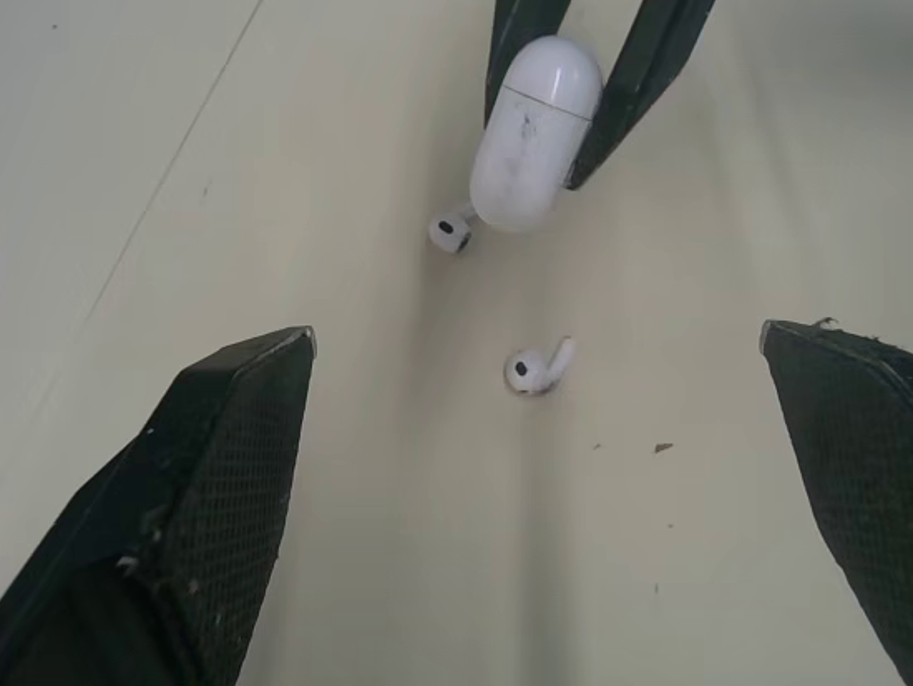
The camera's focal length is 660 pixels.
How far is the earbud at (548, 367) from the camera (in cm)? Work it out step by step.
Real span ≈ 2.3 cm
Opposite edges: (507, 380), (572, 360)
Apparent span = √((572 − 507)² + (380 − 360)²) = 68 px
Distance from the camera = focal length × real span / apparent span = 660 × 2.3 / 68 = 22.3 cm
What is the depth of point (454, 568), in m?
0.188
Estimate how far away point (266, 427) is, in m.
0.079
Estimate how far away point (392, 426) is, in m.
0.209
